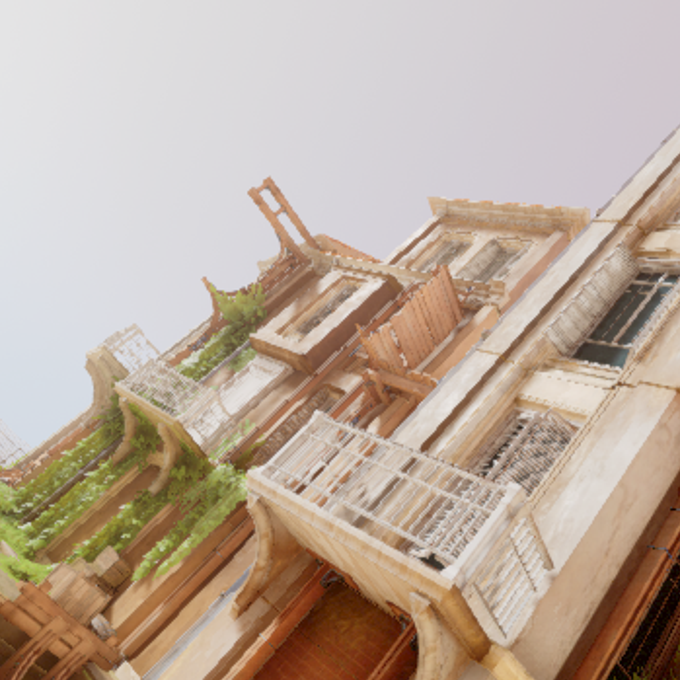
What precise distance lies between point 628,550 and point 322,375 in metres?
11.9

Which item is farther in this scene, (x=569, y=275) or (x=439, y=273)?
(x=439, y=273)

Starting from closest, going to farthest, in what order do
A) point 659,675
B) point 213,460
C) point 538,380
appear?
point 659,675
point 538,380
point 213,460

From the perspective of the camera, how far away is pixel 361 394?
16638 millimetres

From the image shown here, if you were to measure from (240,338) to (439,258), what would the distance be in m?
7.15

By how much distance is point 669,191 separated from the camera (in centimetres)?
1113

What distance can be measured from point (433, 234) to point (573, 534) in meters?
16.6

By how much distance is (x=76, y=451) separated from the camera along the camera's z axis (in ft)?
61.9

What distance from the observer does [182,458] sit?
16.2 meters

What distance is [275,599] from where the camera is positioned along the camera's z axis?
23.9ft

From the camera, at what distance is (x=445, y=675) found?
5329 mm

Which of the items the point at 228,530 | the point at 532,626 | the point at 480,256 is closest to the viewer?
the point at 532,626

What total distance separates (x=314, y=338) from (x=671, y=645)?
1311cm

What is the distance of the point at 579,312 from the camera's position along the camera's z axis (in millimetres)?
9554

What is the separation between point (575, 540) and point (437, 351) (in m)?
10.8

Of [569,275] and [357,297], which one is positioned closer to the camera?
[569,275]

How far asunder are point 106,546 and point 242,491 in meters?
3.70

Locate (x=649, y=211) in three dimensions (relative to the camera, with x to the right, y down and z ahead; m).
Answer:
(5.66, -2.33, 10.84)

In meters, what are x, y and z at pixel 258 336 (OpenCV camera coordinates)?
(-2.44, -0.07, 20.09)

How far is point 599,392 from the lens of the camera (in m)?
8.07

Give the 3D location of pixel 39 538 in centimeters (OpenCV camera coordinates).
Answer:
(-743, 506, 1655)

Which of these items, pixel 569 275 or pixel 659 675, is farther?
pixel 569 275

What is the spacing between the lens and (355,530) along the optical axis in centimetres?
595
